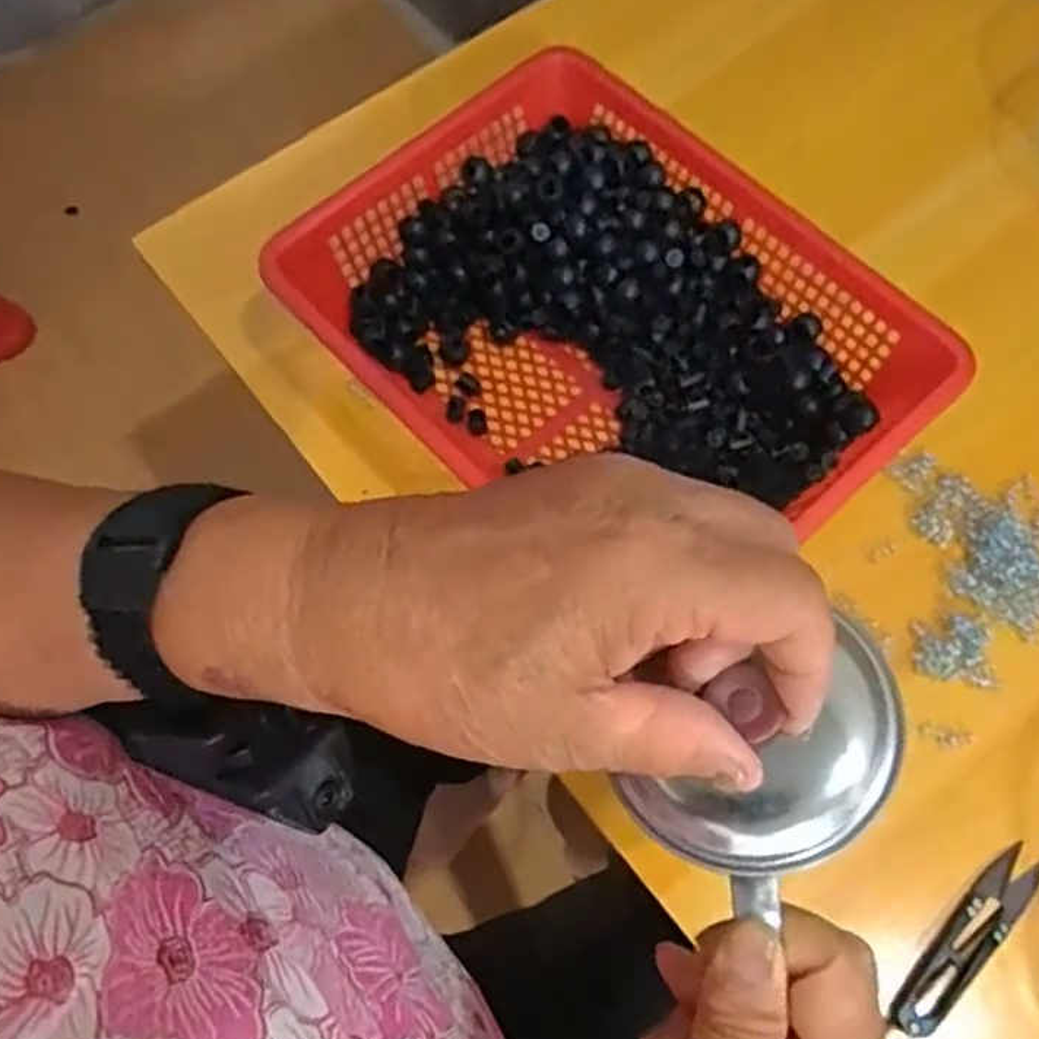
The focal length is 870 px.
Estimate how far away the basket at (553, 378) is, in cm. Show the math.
Opposite edges: (385, 160), (841, 507)
Physical size ≈ 30.6 cm
Size in pixels = √((841 - 385)² + (507 - 160)²) = 573 px
Distance from the camera = focal length × physical size / size in pixels = 870 × 30.6 / 573 = 46.5 cm
